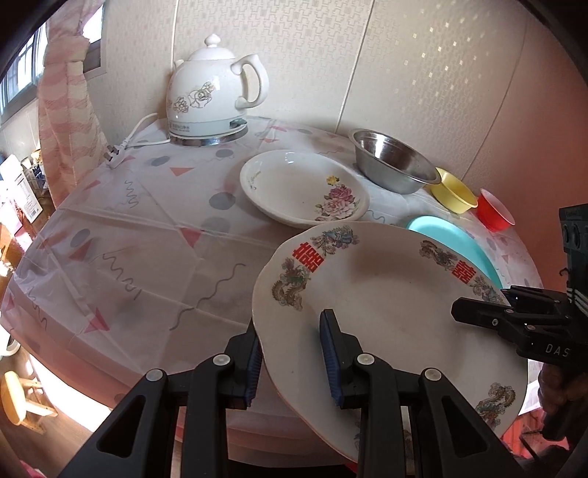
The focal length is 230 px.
depth reading for the teal plate @ (452, 239) ... 283 millimeters
distance from the teal plate @ (452, 239) to the round table @ (147, 235) ... 402 millimeters
the white electric kettle @ (213, 92) depth ... 256 millimeters
the round table @ (147, 235) camera distance ... 192 millimeters
true distance the white electric kettle @ (213, 92) to the white flowered deep plate @ (305, 187) ... 209 millimeters
